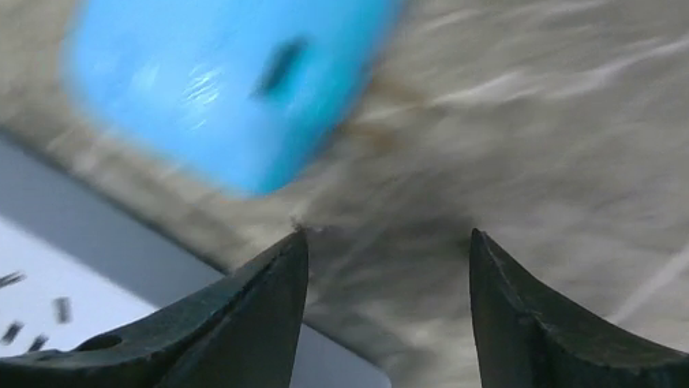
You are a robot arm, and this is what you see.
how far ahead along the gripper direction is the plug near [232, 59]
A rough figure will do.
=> about 0.01 m
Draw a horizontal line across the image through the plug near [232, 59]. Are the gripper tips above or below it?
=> below
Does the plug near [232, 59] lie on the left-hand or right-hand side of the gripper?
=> left
